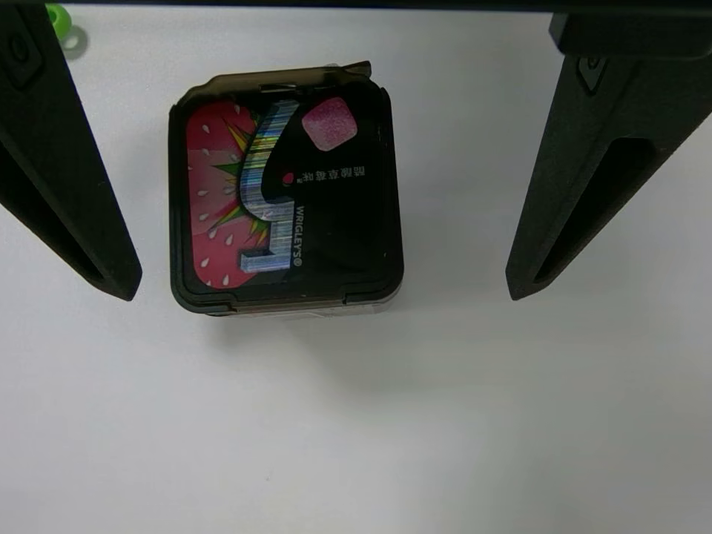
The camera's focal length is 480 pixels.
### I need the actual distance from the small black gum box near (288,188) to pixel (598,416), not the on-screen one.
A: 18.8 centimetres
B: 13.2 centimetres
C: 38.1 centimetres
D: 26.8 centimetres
B

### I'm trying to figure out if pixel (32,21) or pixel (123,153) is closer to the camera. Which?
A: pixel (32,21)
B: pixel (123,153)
A

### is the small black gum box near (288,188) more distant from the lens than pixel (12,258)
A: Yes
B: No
B

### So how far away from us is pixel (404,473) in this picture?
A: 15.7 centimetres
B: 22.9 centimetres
A

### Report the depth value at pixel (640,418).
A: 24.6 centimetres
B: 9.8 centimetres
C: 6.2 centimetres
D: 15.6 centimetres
D

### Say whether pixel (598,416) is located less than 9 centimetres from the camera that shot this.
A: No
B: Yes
A

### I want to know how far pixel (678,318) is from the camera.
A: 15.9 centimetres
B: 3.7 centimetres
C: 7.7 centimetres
A

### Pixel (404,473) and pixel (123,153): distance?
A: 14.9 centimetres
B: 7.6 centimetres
A

